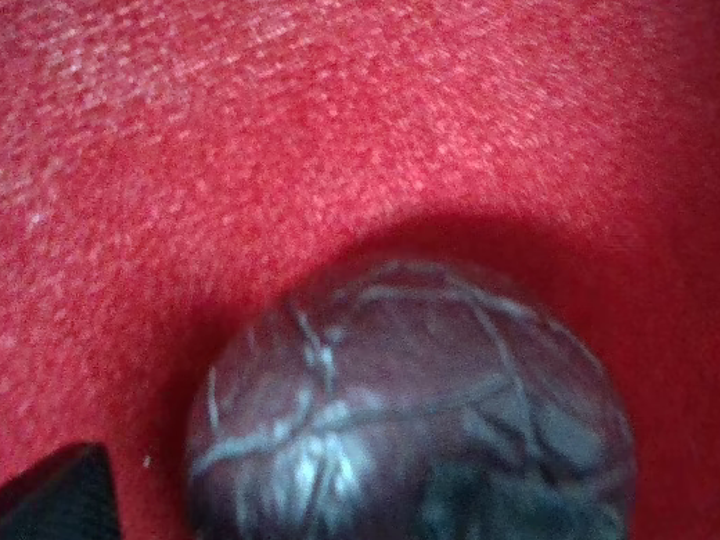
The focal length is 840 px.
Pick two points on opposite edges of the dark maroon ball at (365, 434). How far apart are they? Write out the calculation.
True size: about 5.8 cm
Edges: (189, 434), (632, 434)
Size in pixels = 632 - 189 = 443 px
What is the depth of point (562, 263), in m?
0.147
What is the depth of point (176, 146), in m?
0.136
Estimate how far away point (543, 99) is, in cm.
14.0
